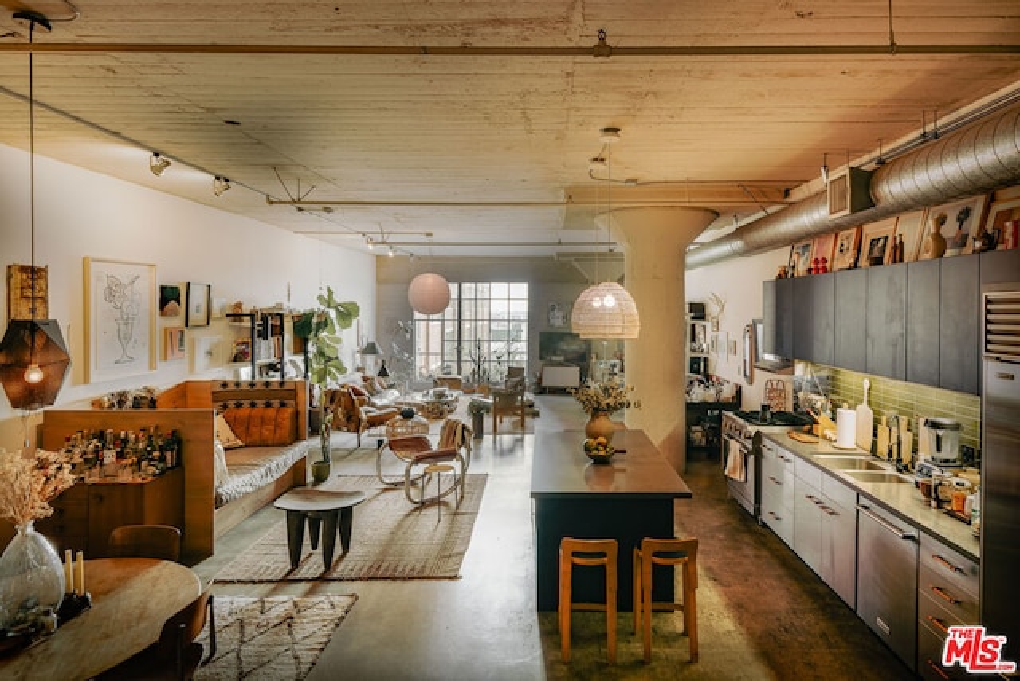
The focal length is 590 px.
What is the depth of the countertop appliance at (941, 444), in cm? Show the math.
Endpoints: (941, 417), (941, 465)
Actual span: about 31.8 cm
Span in the image = 465 - 417 = 48 px
Distance = focal length * actual span / span in the image = 590 * 31.8 / 48 = 390.9 cm
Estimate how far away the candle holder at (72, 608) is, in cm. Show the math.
Endpoints: (57, 614), (90, 595)
Actual span: about 18.2 cm
Span in the image = sqrt((90 - 57)^2 + (614 - 595)^2) = 38 px
Distance = focal length * actual span / span in the image = 590 * 18.2 / 38 = 282.6 cm
